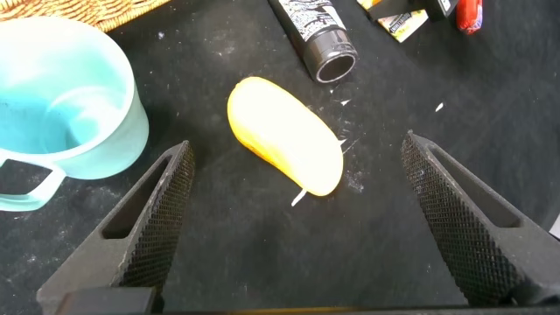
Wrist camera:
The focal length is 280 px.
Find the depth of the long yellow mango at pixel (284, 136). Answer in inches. 8.9 inches
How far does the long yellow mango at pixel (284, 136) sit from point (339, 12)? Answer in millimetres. 197 millimetres
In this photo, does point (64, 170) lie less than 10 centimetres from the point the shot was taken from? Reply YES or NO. NO
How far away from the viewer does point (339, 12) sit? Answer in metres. 0.330 metres
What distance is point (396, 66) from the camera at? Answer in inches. 13.2 inches
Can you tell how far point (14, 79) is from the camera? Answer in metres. 0.163 metres
